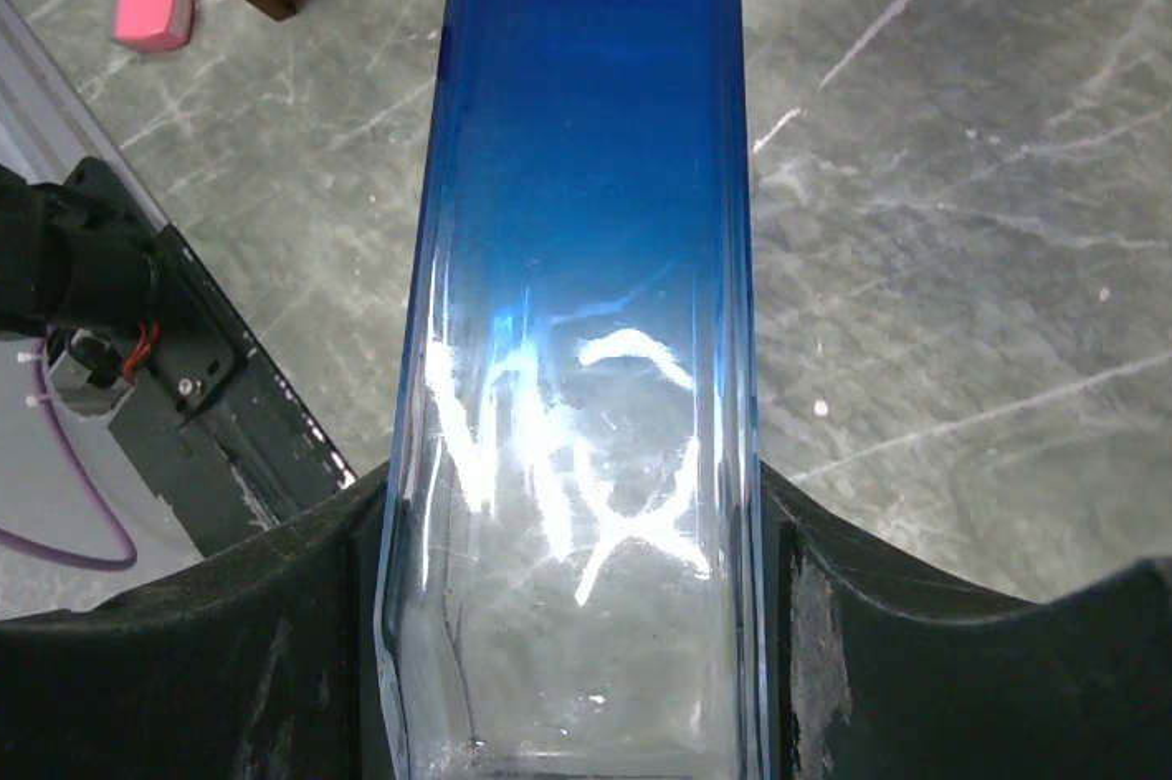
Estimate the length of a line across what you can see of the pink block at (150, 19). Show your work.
Actual size ≈ 5.1 cm
Edges: (114, 19), (190, 19)
Size in pixels = 190 - 114 = 76 px
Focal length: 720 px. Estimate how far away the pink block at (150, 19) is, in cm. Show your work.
Distance = focal length × actual size / size in pixels = 720 × 5.1 / 76 = 48.3 cm
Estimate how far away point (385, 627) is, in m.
0.109
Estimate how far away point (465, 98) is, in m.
0.133
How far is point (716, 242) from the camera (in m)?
0.124
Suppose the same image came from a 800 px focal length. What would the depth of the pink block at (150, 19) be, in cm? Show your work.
Distance = focal length × actual size / size in pixels = 800 × 5.1 / 76 = 53.7 cm
